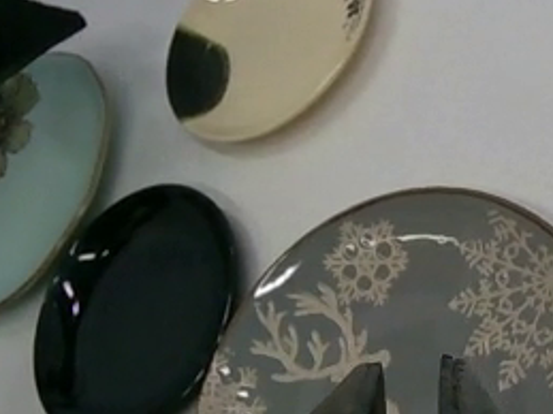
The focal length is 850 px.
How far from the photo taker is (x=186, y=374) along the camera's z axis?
440 mm

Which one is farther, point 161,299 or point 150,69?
point 150,69

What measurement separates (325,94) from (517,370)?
207mm

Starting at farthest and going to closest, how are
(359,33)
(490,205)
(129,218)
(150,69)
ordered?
(150,69) → (129,218) → (359,33) → (490,205)

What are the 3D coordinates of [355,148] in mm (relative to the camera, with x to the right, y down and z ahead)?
(42, -30, 446)

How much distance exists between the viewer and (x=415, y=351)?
36.5 cm

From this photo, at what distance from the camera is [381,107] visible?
44.7 centimetres

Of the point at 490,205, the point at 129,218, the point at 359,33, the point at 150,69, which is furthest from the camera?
the point at 150,69

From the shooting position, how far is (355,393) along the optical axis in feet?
0.40

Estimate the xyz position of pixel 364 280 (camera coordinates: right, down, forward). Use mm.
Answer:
(41, 35, 395)

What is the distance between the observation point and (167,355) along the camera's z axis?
18.14 inches

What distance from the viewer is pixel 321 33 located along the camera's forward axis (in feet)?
1.63

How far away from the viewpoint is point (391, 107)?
44.2cm

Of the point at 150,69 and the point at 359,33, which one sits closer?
the point at 359,33

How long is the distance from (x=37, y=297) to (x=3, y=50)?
0.501 ft

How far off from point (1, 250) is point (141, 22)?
18.2cm

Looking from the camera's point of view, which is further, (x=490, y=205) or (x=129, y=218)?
(x=129, y=218)

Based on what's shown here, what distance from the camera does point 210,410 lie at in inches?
16.16

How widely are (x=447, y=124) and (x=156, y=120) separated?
0.713ft

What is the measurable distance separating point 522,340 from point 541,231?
0.05m

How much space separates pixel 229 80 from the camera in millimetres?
531

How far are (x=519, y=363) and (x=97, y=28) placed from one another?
439 millimetres

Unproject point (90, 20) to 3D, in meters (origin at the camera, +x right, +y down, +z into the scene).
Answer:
(-0.132, -0.135, 0.666)
